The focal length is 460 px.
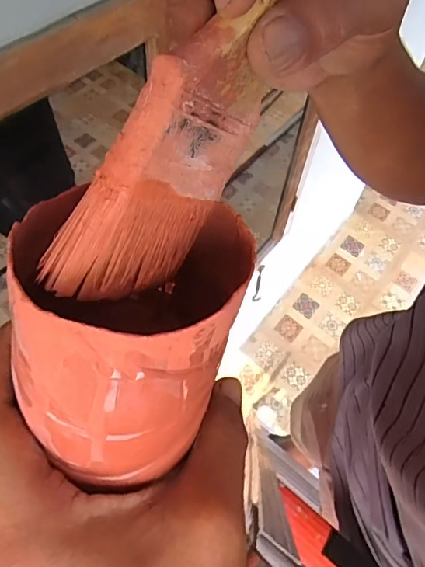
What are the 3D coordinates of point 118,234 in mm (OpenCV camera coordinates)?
(-29, -16, 142)

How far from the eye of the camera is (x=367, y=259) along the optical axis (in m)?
2.623

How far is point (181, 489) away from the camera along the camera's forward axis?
0.188 meters

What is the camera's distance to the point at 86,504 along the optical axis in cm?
17.4

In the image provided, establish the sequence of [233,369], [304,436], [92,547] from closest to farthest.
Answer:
[92,547] < [304,436] < [233,369]

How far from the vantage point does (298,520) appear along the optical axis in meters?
0.524

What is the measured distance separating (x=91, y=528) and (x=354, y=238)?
2623mm

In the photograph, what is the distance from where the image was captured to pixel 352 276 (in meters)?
2.545

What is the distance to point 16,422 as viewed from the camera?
175mm

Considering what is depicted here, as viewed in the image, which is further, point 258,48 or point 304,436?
point 304,436

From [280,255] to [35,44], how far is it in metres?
2.345

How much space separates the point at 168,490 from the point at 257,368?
212.9 centimetres

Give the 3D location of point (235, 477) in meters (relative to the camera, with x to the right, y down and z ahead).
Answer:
(0.009, 0.071, 0.195)

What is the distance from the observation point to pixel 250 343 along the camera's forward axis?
2.387 metres

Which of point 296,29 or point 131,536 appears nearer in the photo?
point 296,29

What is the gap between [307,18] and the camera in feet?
0.430

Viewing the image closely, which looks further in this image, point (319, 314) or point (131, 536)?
point (319, 314)

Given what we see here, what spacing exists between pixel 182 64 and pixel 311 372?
2269 millimetres

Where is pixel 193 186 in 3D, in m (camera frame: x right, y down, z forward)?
(-0.006, -0.035, 0.159)

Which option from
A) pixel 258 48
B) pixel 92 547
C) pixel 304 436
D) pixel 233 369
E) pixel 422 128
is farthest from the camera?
pixel 233 369

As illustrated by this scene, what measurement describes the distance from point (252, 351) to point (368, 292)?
27.96 inches

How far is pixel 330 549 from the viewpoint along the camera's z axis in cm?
47.6

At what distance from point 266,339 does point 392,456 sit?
2032 mm
